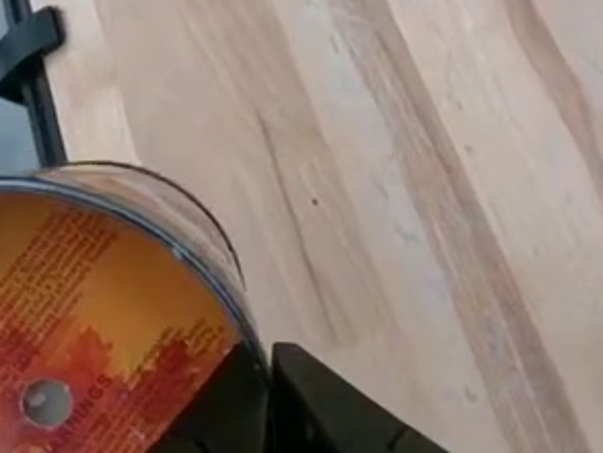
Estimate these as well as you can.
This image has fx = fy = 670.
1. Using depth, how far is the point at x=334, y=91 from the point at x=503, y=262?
Approximately 107 mm.
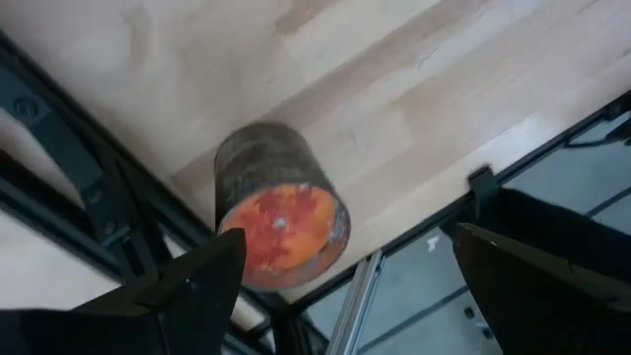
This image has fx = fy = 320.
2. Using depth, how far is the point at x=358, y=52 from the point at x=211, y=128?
Approximately 120 mm.
